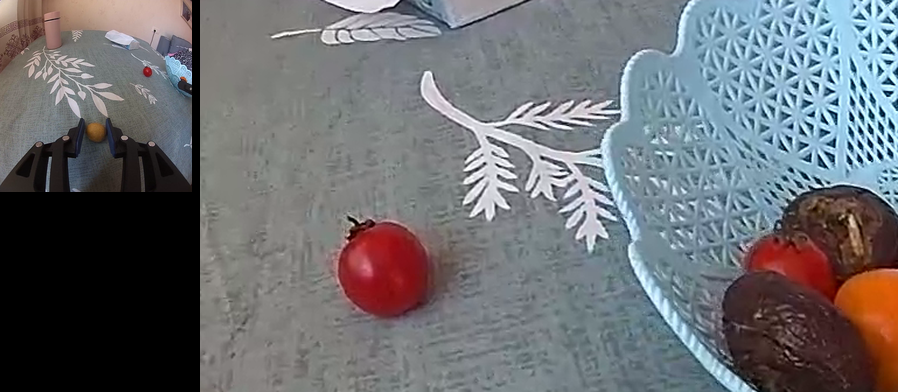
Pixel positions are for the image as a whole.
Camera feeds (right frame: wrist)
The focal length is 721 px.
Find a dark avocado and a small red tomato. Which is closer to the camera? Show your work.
Dark avocado: pixel (797, 345), depth ~ 13.5 cm
Small red tomato: pixel (383, 269), depth ~ 22.1 cm
Comparison: 13.5 < 22.1
Answer: dark avocado
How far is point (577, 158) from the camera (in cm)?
26.9
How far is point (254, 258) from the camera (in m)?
0.267
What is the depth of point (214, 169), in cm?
31.7
